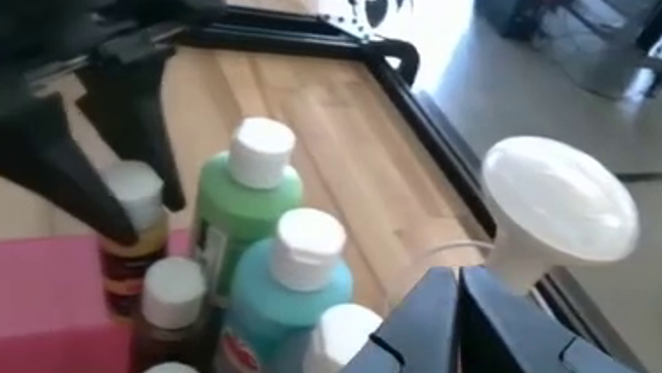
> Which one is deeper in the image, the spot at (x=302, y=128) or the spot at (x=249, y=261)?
the spot at (x=302, y=128)
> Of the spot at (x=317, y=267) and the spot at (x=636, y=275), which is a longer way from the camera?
the spot at (x=636, y=275)
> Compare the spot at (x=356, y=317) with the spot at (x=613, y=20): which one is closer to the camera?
the spot at (x=356, y=317)
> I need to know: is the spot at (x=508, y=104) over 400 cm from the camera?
no
